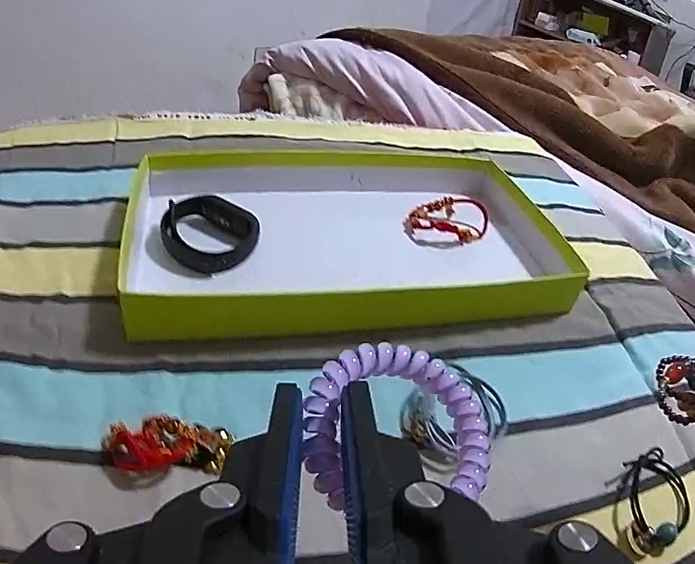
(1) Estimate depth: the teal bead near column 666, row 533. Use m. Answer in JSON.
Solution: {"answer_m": 0.186}
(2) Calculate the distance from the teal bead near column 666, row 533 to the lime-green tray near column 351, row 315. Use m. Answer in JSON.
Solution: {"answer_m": 0.203}
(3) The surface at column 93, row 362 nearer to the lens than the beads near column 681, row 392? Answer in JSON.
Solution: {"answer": false}
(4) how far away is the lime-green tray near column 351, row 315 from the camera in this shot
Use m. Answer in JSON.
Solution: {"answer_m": 0.261}
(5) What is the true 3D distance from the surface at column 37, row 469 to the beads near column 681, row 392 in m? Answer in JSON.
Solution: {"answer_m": 0.265}
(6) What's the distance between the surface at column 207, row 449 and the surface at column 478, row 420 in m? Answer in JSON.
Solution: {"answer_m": 0.118}
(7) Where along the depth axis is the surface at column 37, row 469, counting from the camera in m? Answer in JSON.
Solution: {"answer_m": 0.177}
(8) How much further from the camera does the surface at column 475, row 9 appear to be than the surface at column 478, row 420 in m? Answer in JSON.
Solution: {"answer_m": 1.818}
